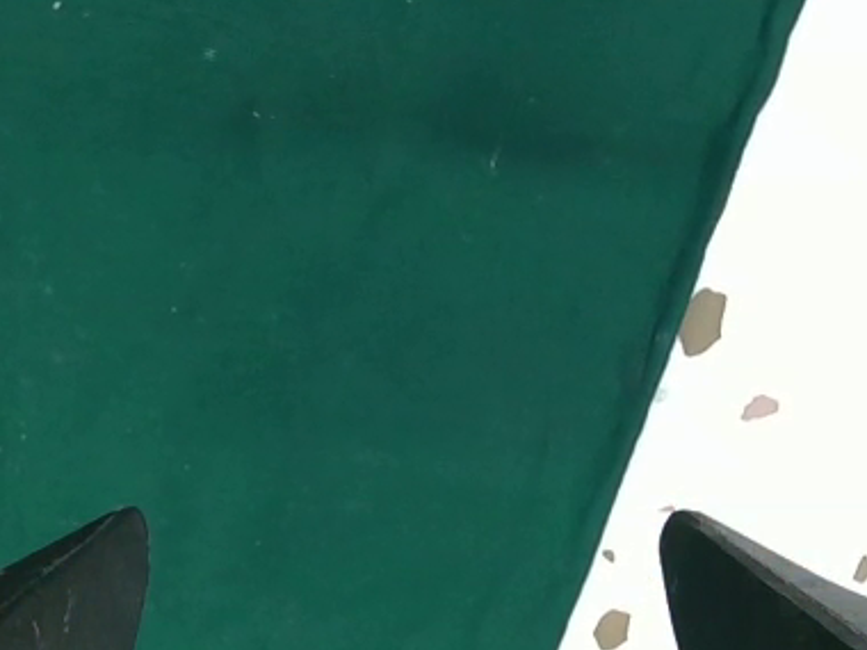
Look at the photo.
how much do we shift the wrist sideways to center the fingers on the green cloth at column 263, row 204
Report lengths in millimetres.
left: 36 millimetres
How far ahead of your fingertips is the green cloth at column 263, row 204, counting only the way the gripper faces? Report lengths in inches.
approx. 4.2 inches
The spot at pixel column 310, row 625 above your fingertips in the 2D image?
no
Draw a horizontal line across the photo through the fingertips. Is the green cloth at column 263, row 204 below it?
no
